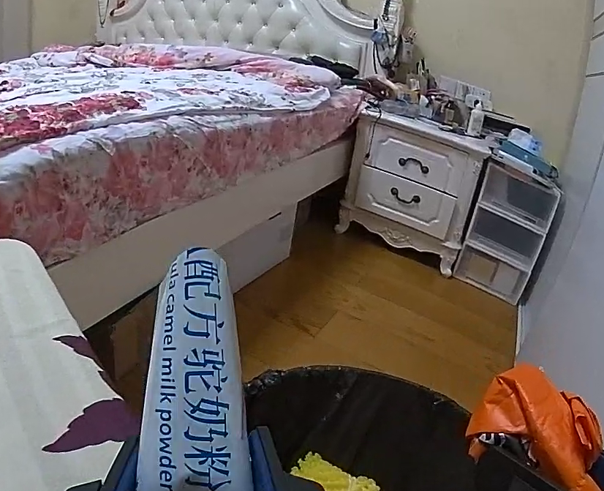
The spot at pixel 178,179 lies at roughly 905 mm from the camera.
Along the camera's viewing axis, the spot at pixel 406,96 is 1907 mm out.
The 3D distance between the spot at pixel 408,217 and the spot at pixel 406,96 comes to 555 mm.
Measured from the camera, the spot at pixel 408,217 is 1814 mm away.
Comparing the spot at pixel 211,388 with the spot at pixel 563,379, the object at greater depth is the spot at pixel 563,379.
The camera is separated from the spot at pixel 455,192 by 1708 mm.
In this image, the depth of the spot at pixel 204,126 is roughly 938 mm.
The real-world distance between the spot at pixel 178,179 and the spot at pixel 204,126 is approximately 136 mm.
